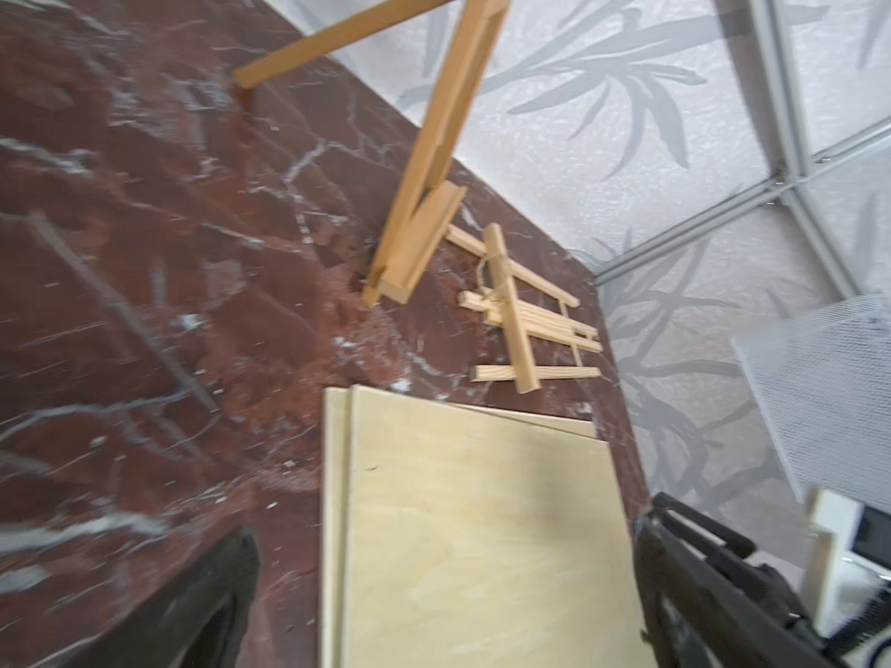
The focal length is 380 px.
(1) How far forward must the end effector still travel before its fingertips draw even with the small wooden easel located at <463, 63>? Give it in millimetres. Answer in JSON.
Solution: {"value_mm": 229}
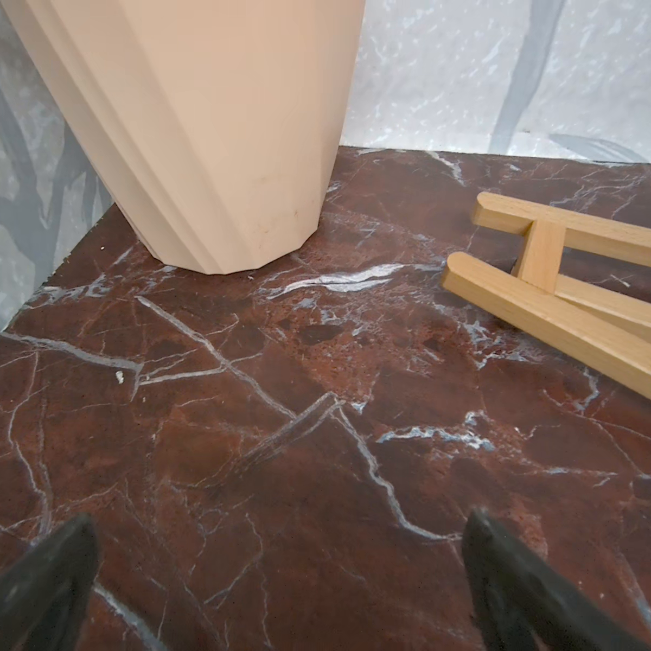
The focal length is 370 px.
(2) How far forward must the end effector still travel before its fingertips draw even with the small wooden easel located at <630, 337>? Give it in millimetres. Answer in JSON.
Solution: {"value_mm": 93}
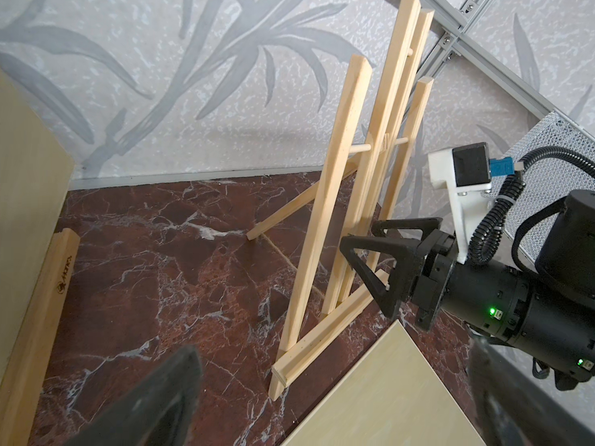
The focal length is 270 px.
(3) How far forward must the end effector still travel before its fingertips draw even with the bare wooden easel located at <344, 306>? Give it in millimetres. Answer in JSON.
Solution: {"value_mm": 168}
